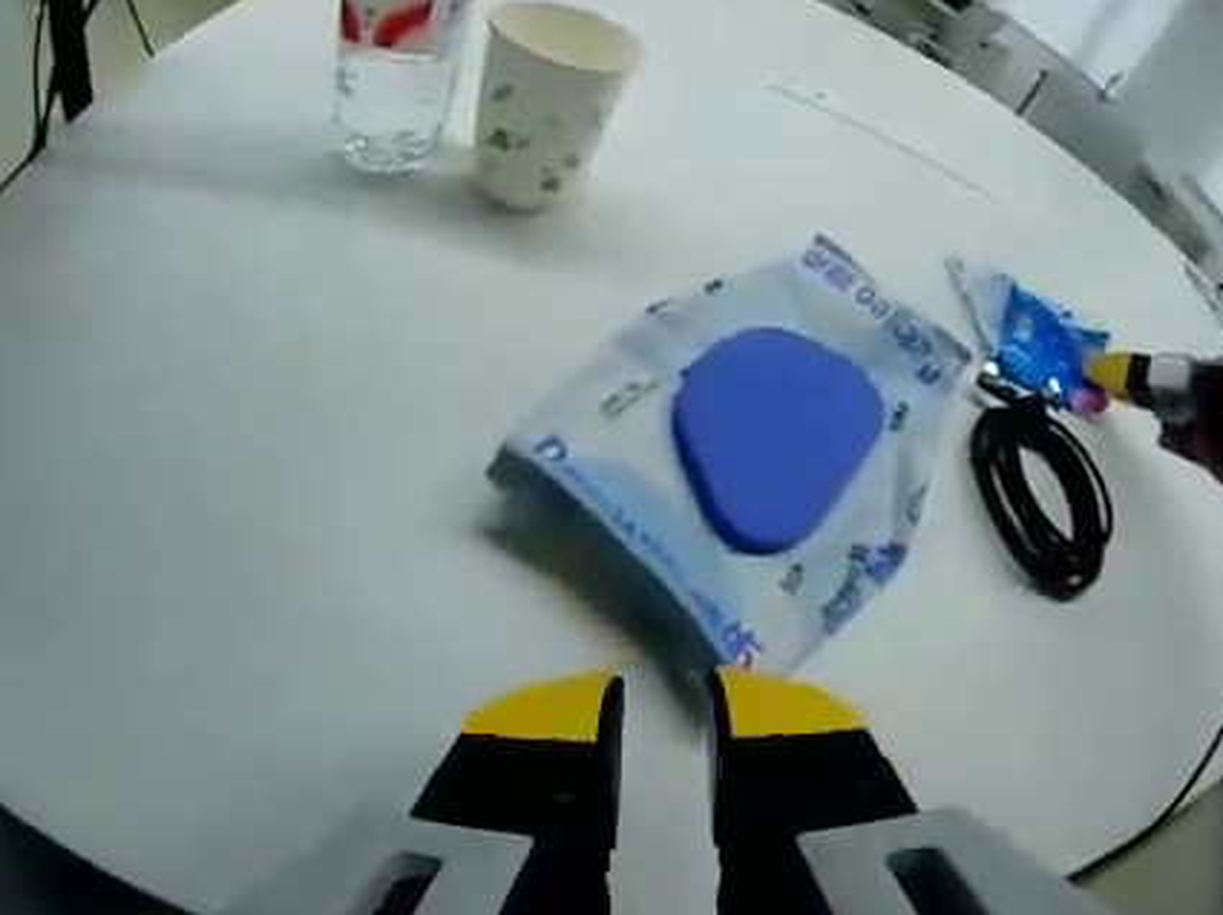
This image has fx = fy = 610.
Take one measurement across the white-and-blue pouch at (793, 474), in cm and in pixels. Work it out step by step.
Real span ≈ 13.4 cm
Edges: (633, 322), (894, 571)
Apparent span = √((894 - 633)² + (571 - 322)²) = 361 px
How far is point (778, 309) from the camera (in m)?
0.267
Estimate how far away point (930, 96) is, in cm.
70.9
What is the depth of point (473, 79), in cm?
32.2
